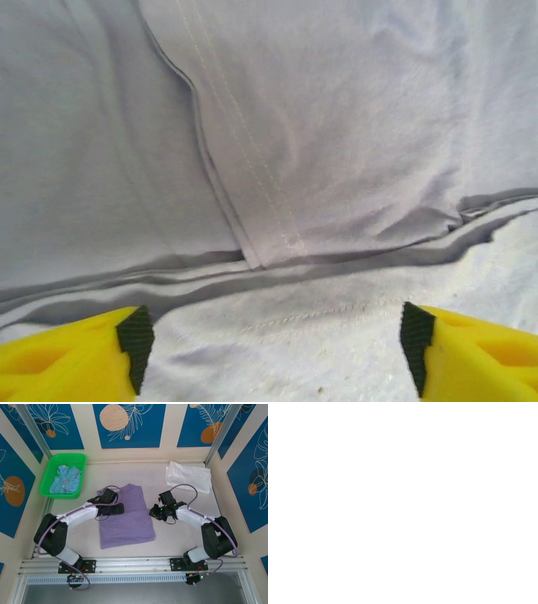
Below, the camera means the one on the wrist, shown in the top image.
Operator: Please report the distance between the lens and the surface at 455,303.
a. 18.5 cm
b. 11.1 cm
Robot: a
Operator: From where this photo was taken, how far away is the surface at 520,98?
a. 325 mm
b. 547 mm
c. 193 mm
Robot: c
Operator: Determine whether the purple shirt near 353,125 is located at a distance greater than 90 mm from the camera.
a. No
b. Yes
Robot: b
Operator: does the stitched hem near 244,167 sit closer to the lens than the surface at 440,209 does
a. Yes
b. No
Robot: a
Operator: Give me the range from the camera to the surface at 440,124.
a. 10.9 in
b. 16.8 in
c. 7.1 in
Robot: c
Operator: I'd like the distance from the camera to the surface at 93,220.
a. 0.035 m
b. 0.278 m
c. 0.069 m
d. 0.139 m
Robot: d
